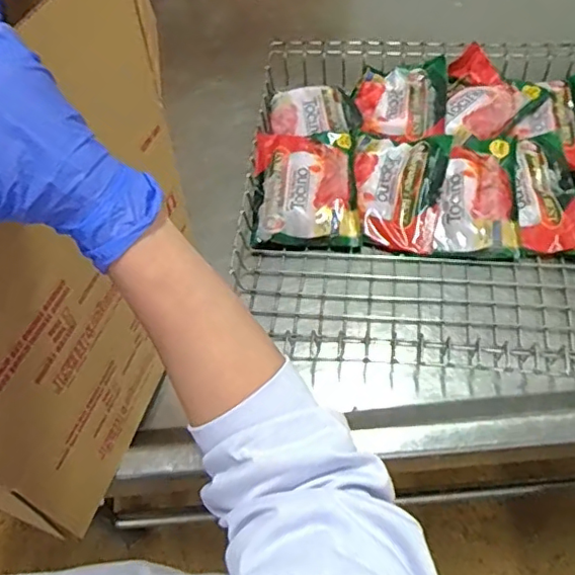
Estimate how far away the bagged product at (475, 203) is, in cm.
65.0
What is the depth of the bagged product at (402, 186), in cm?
67.1
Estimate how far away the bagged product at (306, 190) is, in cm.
68.5
